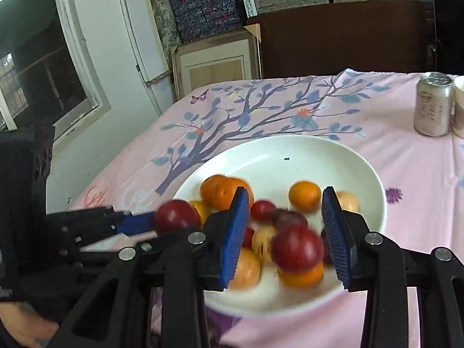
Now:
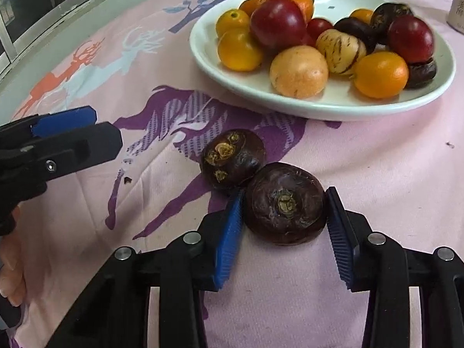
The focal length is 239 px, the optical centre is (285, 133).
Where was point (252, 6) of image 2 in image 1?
[207, 192]
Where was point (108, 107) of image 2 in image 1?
hidden
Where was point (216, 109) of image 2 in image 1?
hidden
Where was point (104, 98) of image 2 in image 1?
hidden
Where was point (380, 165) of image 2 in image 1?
[298, 335]
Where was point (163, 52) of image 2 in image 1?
hidden
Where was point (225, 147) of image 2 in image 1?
hidden
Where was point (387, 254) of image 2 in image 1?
on the gripper
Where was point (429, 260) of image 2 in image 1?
on the gripper
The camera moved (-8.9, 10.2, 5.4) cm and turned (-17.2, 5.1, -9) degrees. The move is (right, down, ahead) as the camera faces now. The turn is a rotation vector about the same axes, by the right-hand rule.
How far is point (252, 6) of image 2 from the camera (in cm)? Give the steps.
Same point in image 1: (207, 192)
Lens distortion: too large to triangulate
Depth by eye ~ 21.8 cm
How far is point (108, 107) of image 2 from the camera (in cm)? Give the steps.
Same point in image 1: hidden, so can't triangulate
Depth by eye ~ 18.8 cm
